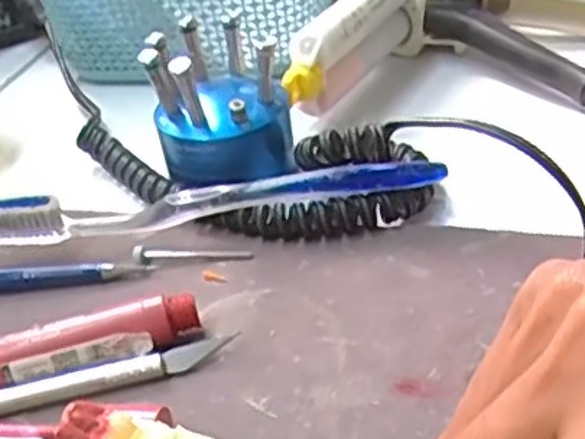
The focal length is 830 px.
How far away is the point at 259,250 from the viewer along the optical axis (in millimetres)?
331

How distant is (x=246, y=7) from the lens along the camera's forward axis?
1.415 feet

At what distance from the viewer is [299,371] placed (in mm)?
271

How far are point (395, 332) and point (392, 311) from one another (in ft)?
0.038

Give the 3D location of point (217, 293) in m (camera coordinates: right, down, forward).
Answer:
(-0.028, 0.028, 0.312)

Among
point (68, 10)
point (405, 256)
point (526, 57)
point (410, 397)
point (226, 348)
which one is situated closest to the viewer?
point (410, 397)

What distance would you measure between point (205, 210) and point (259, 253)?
0.092 ft

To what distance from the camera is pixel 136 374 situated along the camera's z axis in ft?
0.903

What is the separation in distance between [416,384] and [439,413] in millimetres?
13

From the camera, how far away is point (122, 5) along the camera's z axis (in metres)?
0.443

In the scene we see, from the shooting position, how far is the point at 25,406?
0.889 ft

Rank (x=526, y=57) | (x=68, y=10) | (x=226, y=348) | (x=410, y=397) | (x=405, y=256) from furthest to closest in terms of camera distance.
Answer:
(x=68, y=10) → (x=526, y=57) → (x=405, y=256) → (x=226, y=348) → (x=410, y=397)

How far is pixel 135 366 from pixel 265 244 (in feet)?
0.265

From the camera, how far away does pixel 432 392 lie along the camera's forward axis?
257mm

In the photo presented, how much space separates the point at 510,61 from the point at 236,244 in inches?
7.11

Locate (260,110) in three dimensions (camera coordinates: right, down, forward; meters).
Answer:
(-0.013, -0.046, 0.352)

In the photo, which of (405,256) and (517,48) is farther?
(517,48)

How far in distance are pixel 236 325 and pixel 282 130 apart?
0.105 metres

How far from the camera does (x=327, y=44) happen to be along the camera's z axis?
14.94 inches

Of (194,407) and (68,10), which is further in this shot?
(68,10)

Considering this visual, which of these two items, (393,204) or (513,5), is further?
(513,5)

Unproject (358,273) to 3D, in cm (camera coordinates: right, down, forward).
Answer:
(2.5, 2.1, 31.2)

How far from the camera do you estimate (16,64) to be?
0.549m
